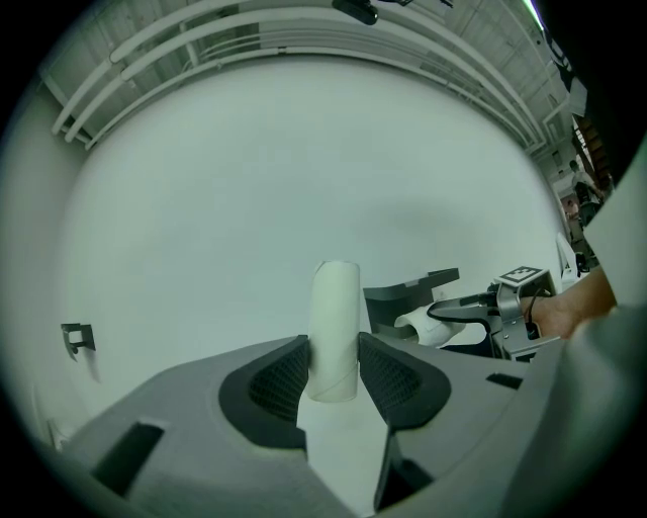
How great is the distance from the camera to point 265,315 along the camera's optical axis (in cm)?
25.9

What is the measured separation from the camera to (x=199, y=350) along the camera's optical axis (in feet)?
0.734

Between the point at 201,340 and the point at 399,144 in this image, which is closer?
the point at 201,340

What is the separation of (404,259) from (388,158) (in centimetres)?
30.6

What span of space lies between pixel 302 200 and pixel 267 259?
5.71 inches

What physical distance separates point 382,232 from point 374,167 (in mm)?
192

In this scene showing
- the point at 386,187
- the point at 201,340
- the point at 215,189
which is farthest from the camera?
the point at 386,187

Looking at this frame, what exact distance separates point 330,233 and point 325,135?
12.46 inches

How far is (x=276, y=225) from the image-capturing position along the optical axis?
296mm

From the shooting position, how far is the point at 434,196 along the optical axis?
1.247 feet

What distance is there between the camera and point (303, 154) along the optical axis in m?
0.345

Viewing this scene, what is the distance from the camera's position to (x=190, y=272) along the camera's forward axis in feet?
0.824

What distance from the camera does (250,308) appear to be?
0.258 meters

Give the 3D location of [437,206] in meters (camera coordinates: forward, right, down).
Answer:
(0.372, 0.316, -0.152)

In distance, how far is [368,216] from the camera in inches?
12.96

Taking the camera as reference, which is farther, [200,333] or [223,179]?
[223,179]

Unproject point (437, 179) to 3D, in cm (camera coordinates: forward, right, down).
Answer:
(40.2, 35.8, -26.2)

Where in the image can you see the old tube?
(335,325)
